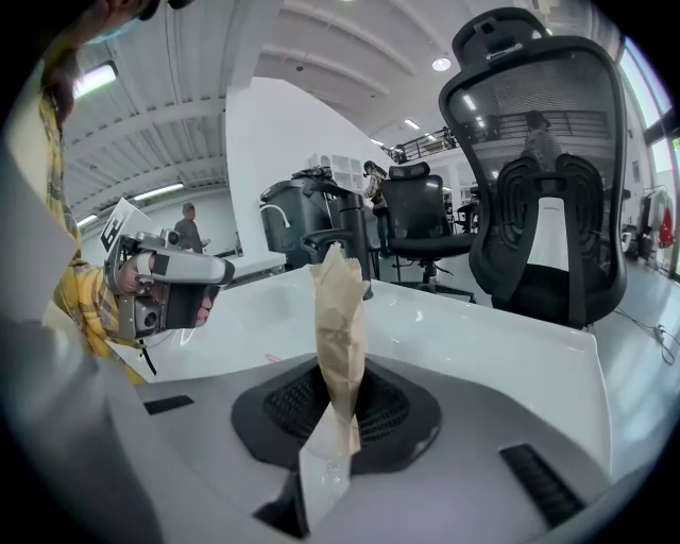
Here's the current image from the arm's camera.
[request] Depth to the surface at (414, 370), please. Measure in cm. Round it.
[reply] Looks like 7 centimeters.
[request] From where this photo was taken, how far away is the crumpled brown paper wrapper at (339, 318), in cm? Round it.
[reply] It's about 7 centimeters away.
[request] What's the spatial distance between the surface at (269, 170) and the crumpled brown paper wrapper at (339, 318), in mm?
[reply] I get 2559 millimeters.
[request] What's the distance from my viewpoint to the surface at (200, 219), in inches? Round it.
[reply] I'd say 115 inches.
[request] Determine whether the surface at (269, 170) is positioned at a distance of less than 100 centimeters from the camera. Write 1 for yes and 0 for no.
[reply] 0
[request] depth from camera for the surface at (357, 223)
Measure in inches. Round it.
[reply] That's 10 inches.
